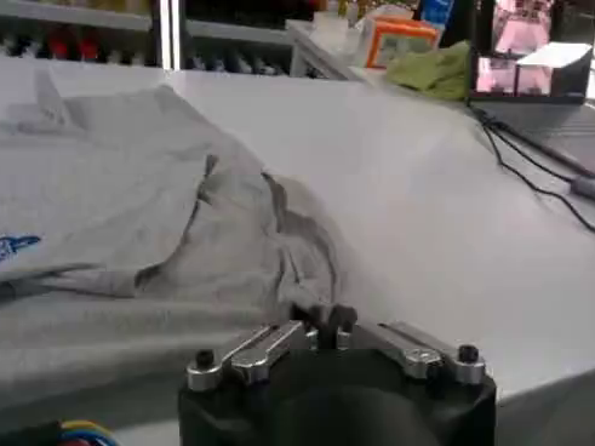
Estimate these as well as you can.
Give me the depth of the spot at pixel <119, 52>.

Close to 136.5 cm.

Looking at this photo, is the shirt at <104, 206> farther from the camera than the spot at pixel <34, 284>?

Yes

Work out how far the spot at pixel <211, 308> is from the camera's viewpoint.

Looks like 22.4 cm.

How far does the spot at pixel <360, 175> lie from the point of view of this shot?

About 42.8 cm.

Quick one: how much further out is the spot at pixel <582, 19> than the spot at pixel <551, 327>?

Estimated 50.0 cm.

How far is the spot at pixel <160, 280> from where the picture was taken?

It's about 25.2 cm away.

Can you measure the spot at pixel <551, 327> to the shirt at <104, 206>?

approx 33.8 cm

